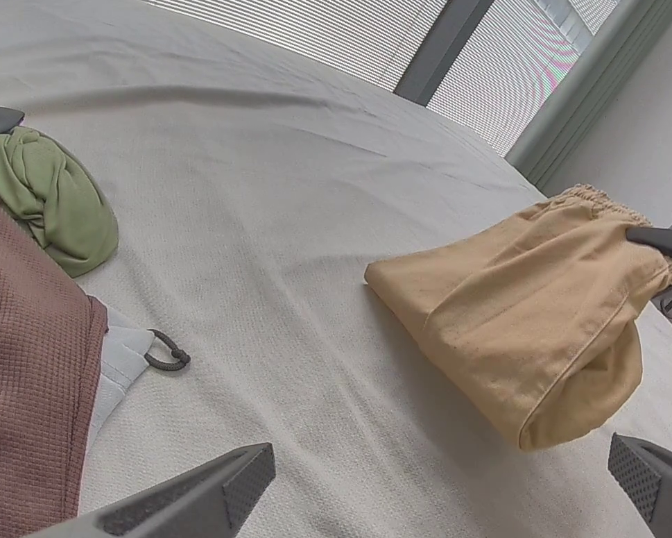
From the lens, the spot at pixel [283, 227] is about 14 inches away.
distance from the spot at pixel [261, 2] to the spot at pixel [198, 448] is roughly 51 inches
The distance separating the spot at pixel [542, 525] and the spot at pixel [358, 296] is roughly 10 inches.
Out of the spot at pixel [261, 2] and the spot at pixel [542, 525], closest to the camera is the spot at pixel [542, 525].
